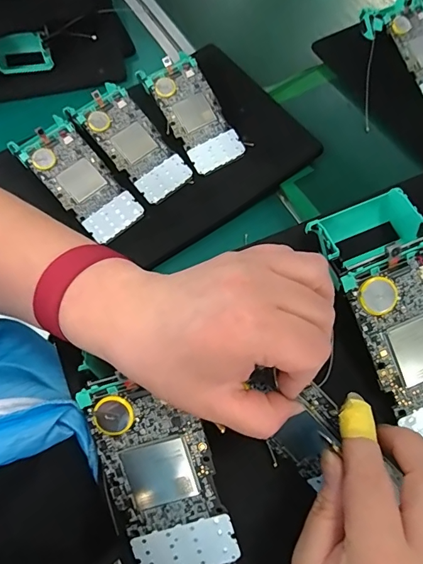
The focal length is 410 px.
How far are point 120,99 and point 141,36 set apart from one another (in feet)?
0.60

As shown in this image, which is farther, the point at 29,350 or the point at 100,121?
the point at 100,121

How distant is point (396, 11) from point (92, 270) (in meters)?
0.55

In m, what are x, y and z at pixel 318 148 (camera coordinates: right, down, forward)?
(0.129, -0.160, 0.488)

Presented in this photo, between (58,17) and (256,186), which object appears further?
(58,17)

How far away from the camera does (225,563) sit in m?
0.26

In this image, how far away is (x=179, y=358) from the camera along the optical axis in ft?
0.63

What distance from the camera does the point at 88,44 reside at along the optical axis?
582 mm

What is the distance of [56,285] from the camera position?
0.763ft

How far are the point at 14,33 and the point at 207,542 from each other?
61.5cm

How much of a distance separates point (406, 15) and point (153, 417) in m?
0.59

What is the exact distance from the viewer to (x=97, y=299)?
8.85 inches

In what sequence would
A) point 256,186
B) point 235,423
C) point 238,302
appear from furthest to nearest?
1. point 256,186
2. point 235,423
3. point 238,302

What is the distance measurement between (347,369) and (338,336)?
23 mm

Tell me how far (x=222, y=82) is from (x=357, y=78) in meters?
0.19

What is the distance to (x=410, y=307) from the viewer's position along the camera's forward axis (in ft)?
0.84

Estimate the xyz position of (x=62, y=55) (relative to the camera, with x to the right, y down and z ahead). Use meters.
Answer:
(-0.201, -0.308, 0.577)

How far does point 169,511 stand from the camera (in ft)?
0.86

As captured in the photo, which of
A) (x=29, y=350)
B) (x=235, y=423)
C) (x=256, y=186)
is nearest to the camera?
(x=235, y=423)

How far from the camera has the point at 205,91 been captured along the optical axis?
1.680ft

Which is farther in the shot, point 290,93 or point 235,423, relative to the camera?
point 290,93

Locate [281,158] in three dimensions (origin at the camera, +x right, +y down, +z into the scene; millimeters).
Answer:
(86, -148, 492)

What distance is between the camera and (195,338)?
0.19m
